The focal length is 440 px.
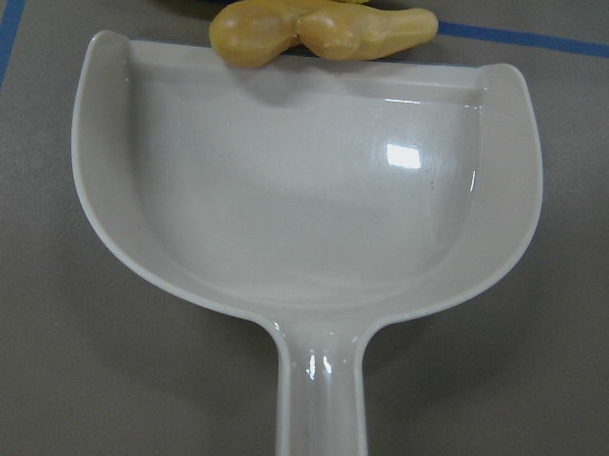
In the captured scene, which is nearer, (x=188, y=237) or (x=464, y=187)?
(x=188, y=237)

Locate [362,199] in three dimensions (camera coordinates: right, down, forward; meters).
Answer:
(0.032, -0.017, 0.248)

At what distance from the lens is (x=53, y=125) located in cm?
24.3

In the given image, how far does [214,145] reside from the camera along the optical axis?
0.247 m

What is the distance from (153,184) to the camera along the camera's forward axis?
0.237 meters

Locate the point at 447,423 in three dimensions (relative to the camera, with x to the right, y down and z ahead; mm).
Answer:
(72, 98, 224)

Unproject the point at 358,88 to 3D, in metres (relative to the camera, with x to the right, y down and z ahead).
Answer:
(0.032, -0.085, 0.265)

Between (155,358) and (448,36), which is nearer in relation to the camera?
(155,358)

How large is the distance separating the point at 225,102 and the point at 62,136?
91mm

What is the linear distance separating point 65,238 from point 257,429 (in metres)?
0.137

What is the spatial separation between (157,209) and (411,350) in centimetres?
15.3

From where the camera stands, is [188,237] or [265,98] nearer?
[188,237]

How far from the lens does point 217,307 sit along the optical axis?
0.165 metres

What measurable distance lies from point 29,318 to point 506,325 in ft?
0.806

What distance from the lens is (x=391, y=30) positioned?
10.05 inches

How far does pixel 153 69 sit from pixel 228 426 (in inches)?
7.75

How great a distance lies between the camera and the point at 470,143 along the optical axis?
26.3cm

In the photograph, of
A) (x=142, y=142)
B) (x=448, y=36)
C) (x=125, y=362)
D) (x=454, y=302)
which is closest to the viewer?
(x=454, y=302)

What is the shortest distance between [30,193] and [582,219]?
0.311 metres

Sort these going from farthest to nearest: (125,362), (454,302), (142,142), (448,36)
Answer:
(448,36) > (142,142) > (125,362) > (454,302)

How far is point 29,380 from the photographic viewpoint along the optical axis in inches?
8.24

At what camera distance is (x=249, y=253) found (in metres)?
0.233

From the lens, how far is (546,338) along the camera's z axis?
0.241m
